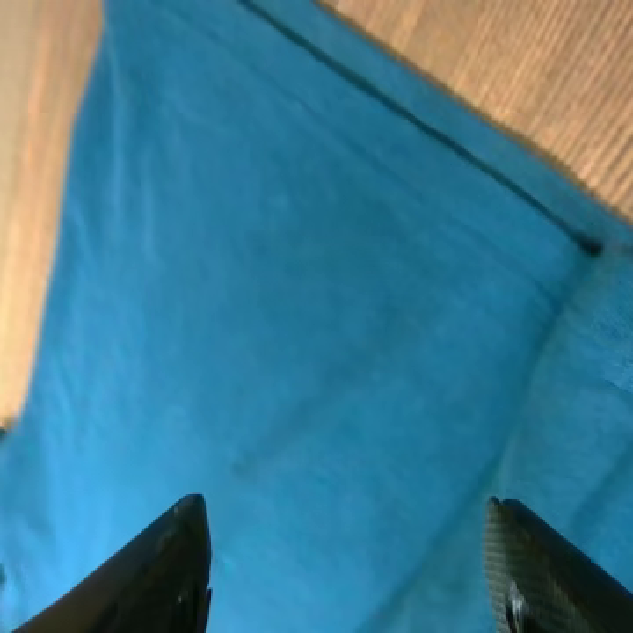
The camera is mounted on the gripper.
From the end effector fingertips to the blue fabric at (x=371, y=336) it is 0.12 meters.
